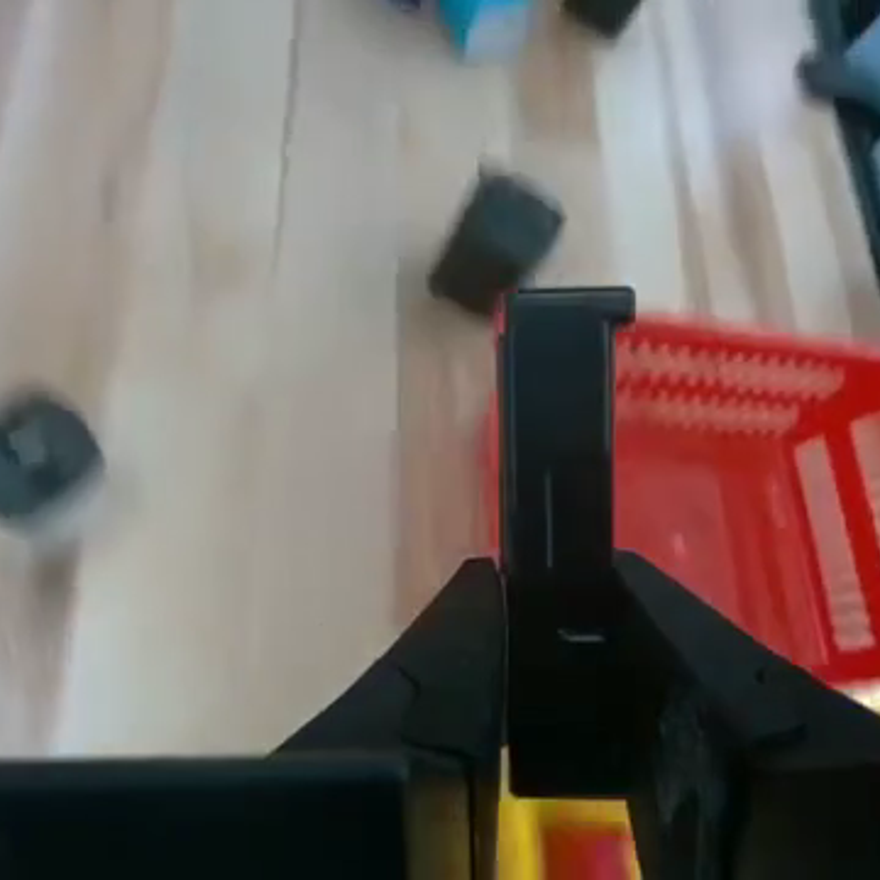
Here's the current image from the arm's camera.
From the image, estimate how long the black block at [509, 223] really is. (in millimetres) 46mm.
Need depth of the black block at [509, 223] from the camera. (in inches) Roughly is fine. 10in.
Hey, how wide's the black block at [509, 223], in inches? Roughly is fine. 1in.
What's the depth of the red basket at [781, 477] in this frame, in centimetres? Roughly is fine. 31cm.
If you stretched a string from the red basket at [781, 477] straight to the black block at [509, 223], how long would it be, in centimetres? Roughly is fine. 14cm.
